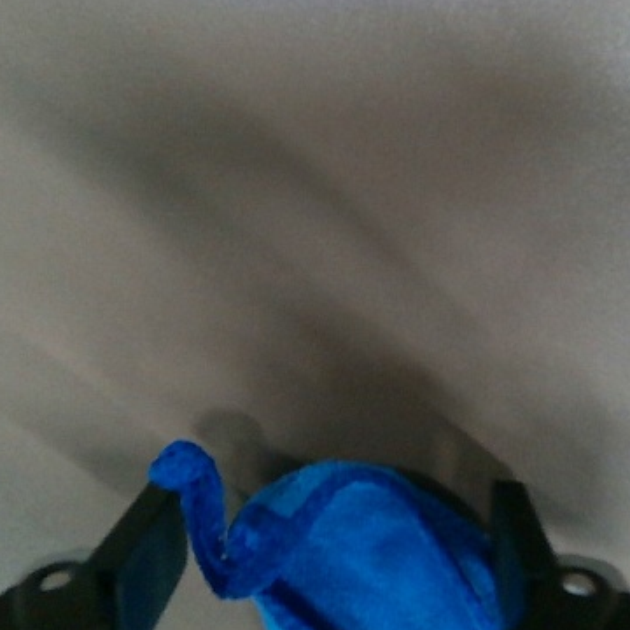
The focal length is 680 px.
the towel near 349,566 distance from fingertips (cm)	1.6
